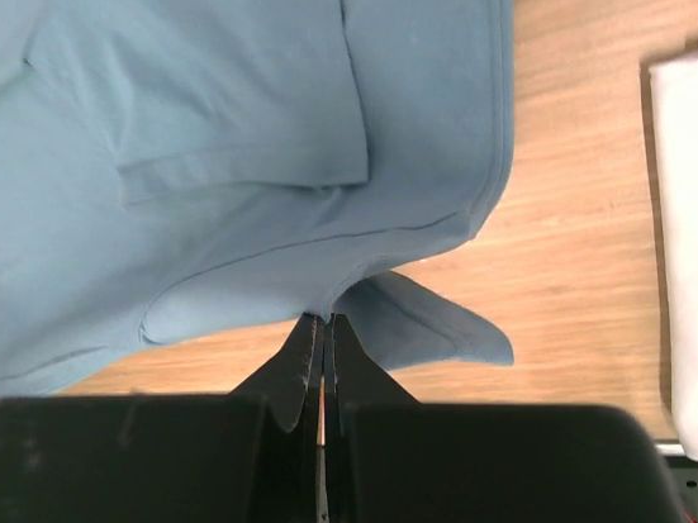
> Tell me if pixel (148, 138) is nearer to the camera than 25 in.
Yes.
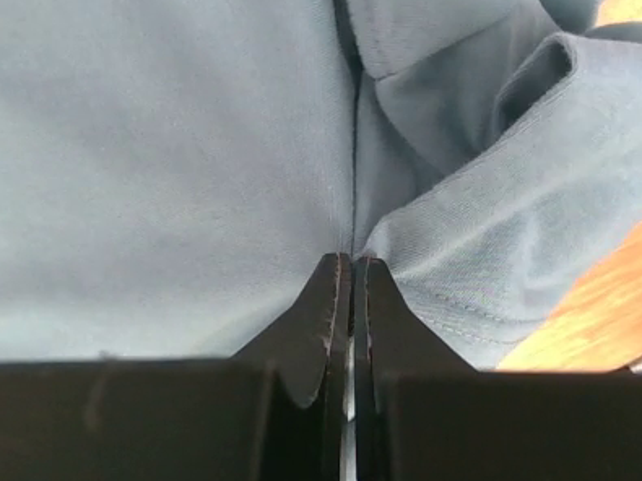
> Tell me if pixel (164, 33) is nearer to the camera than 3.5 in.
No.
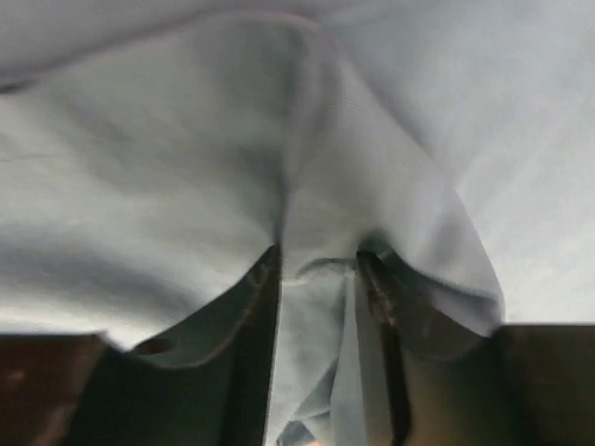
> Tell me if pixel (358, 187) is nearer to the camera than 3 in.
No.
